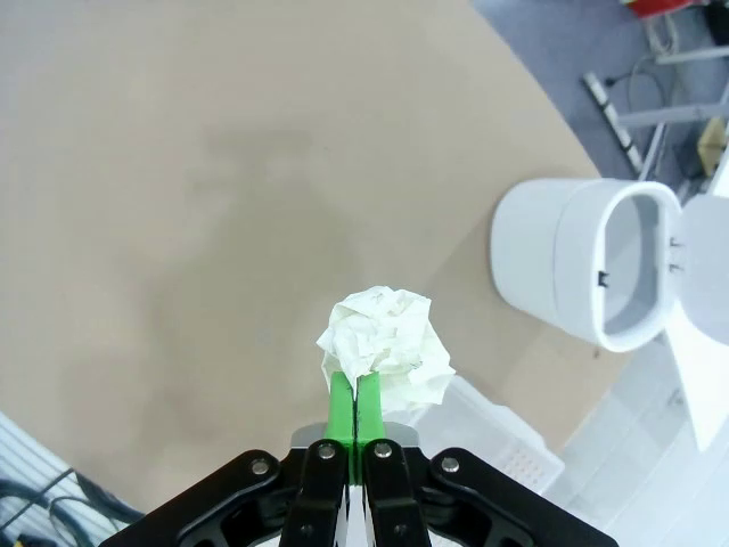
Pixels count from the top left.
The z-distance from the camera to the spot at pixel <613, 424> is 1319 mm.
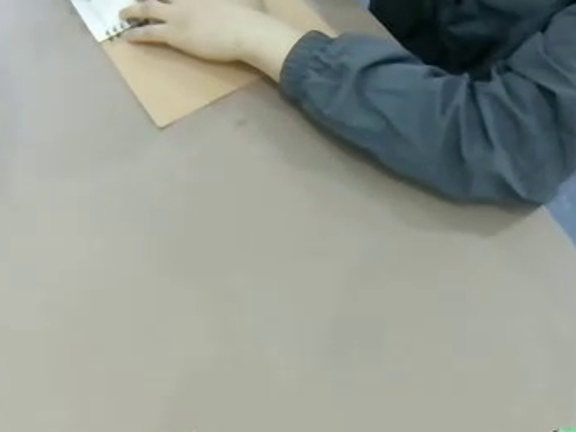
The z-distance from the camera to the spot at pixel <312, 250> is 496 mm.
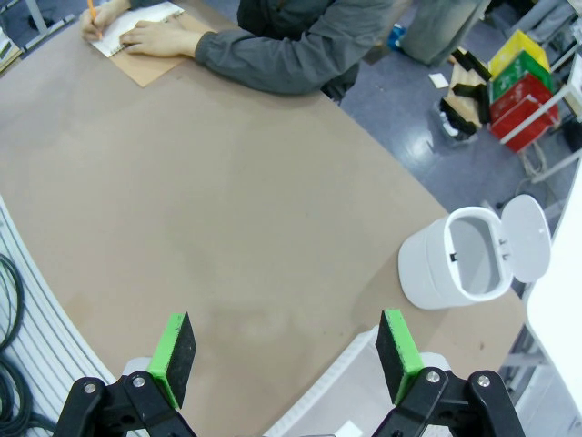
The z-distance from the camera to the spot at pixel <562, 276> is 599 mm.
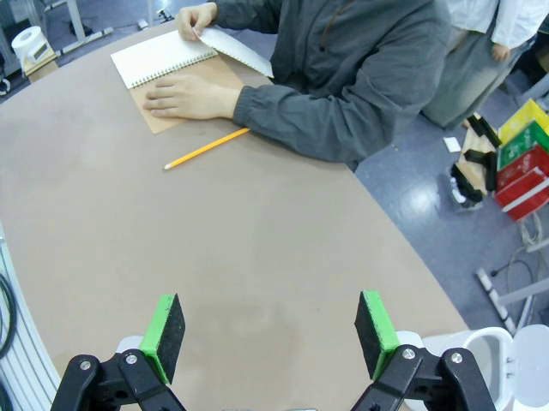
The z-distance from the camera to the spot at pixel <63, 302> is 375 mm.
